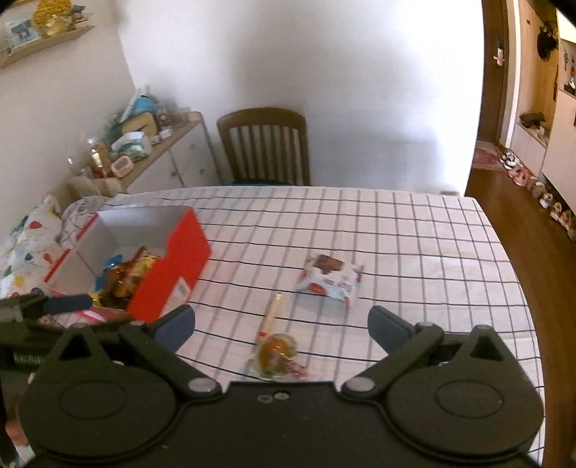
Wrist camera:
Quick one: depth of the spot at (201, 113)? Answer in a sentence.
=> Seen from the camera, the spot at (201, 113) lies at a depth of 112.2 centimeters.
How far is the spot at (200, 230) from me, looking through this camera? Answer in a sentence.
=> Along the camera's viewing axis, the spot at (200, 230) is 43.9 centimeters out.
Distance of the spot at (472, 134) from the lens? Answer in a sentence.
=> From the lens, the spot at (472, 134) is about 88.5 centimeters away.
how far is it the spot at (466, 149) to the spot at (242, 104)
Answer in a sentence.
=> Going straight from the spot at (466, 149) to the spot at (242, 104) covers 103.2 centimeters.
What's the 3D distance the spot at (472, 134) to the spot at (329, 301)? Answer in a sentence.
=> The 3D distance between the spot at (472, 134) and the spot at (329, 301) comes to 108.3 centimeters.
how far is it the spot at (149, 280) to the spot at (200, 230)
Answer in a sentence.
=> The spot at (149, 280) and the spot at (200, 230) are 14.3 centimeters apart.
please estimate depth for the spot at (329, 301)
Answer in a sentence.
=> Looking through the camera, the spot at (329, 301) is about 37.1 centimeters away.
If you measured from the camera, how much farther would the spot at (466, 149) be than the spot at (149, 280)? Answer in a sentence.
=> Behind the spot at (149, 280), at a greater camera distance, sits the spot at (466, 149), by 62.2 centimeters.
